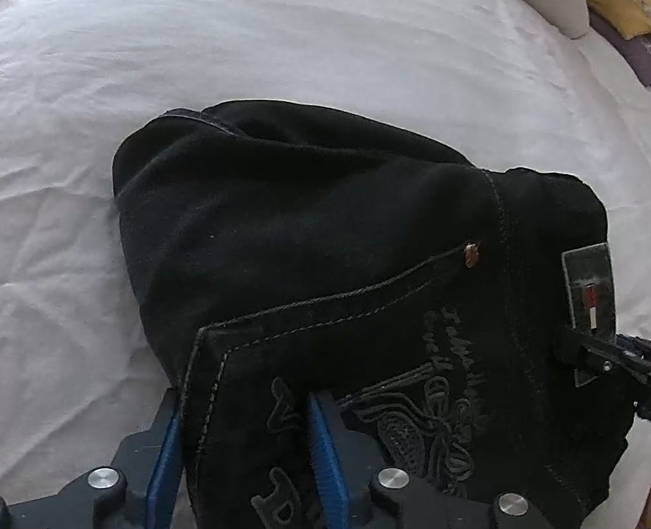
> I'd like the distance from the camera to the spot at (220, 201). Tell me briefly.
133 millimeters.
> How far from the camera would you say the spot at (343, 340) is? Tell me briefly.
Around 123 millimeters.
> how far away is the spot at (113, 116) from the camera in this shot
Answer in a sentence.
That's 169 millimeters.
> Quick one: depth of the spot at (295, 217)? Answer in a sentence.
It's about 138 millimeters away.
